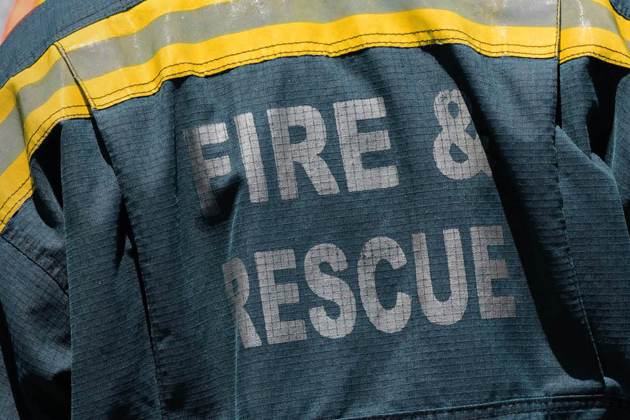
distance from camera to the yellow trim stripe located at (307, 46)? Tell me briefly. I'd estimate 1.025 meters.
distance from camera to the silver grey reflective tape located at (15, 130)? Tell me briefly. I'd estimate 1.051 meters.
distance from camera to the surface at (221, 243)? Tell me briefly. I'd estimate 1.030 meters.
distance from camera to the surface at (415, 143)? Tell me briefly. I'd estimate 1.022 meters.
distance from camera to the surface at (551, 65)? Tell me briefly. I'd estimate 1.025 meters.
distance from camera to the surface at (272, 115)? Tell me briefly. I'd estimate 1.017 meters.
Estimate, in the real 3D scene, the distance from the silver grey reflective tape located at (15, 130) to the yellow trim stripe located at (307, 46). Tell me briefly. Around 0.242 meters.
